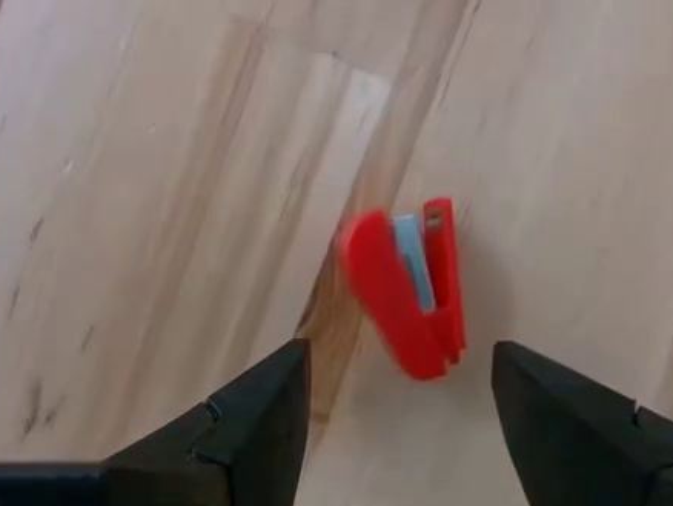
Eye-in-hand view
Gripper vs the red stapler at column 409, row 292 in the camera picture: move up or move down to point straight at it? up
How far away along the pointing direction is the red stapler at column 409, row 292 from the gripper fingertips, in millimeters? 5 millimetres
